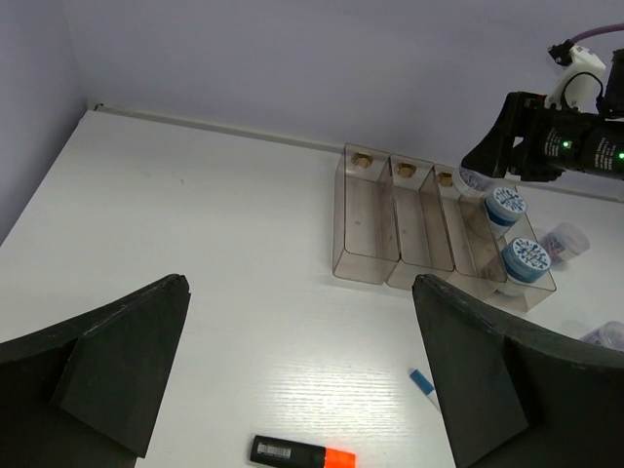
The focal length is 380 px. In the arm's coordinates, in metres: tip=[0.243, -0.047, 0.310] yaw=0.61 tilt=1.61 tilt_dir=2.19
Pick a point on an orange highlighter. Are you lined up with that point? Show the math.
Orange highlighter: pixel (271, 452)
Where the gripper would land if lowered straight down: (243, 456)
Gap right in the image ≈ 0.026 m
Gap up in the image ≈ 0.001 m
Image right, in the arm's axes = (cos(yaw), sin(yaw)) = (cos(0.61), sin(0.61)) = (0.820, 0.573)
Image up, in the arm's axes = (-sin(yaw), cos(yaw)) = (-0.573, 0.820)
Move = gap right × image right + gap up × image up = 0.026 × (0.820, 0.573) + 0.001 × (-0.573, 0.820) = (0.021, 0.016) m
Goal = tip + move = (0.243, -0.047) + (0.021, 0.016) = (0.264, -0.031) m
Distance to move = √(0.021² + 0.016²) = 0.026 m
Lined up (within 0.02 m)? 0.026 ≥ 0.02, so no
